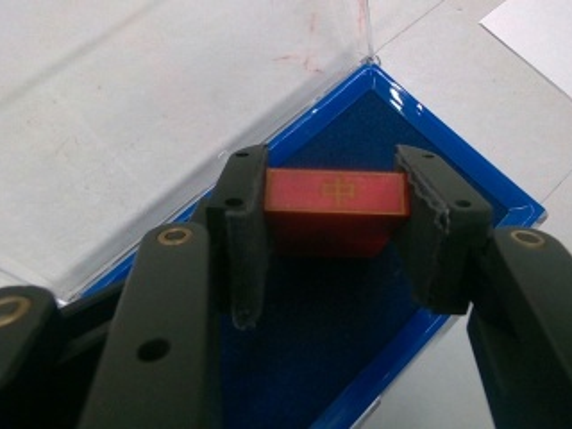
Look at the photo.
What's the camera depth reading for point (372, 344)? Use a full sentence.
Along the camera's viewing axis, point (372, 344) is 0.116 meters out.
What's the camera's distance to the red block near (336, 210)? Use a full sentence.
By my estimate, the red block near (336, 210) is 0.093 meters from the camera.
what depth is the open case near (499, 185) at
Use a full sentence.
The image puts the open case near (499, 185) at a depth of 0.130 meters.
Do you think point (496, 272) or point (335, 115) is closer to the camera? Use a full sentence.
Looking at point (496, 272) and point (335, 115), what sits nearer the lens is point (496, 272).
